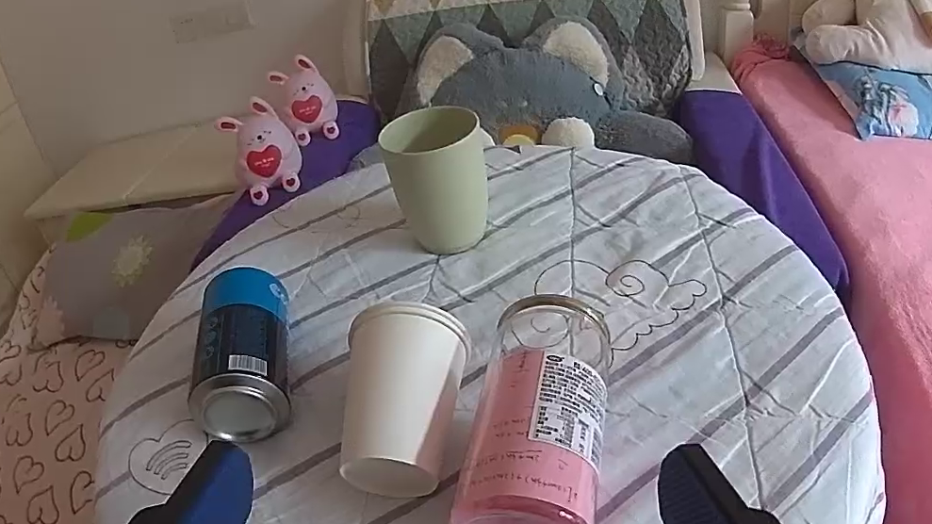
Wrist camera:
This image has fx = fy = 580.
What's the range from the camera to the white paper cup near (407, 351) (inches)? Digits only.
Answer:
12.5
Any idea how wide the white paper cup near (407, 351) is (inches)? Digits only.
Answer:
2.3
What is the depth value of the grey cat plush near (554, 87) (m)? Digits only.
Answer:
1.004
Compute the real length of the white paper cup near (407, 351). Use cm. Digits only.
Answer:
11.0
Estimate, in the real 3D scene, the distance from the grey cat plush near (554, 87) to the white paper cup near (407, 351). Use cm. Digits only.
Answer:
82.9
